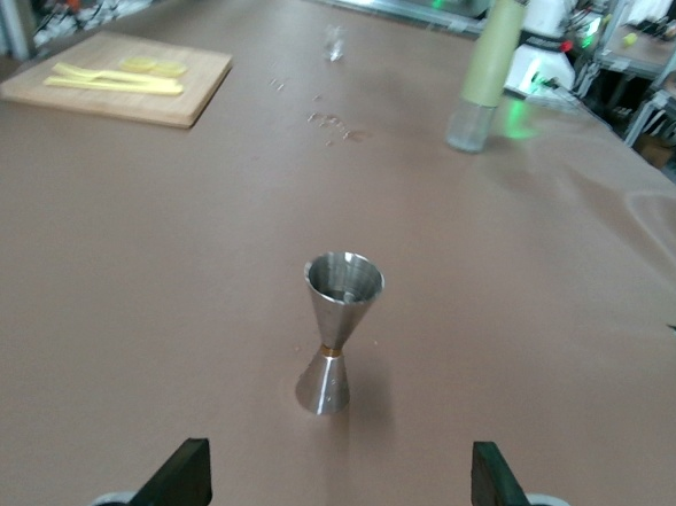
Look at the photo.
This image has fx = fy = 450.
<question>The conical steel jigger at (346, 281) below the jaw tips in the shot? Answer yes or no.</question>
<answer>no</answer>
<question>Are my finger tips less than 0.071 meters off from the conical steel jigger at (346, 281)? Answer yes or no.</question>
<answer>no</answer>
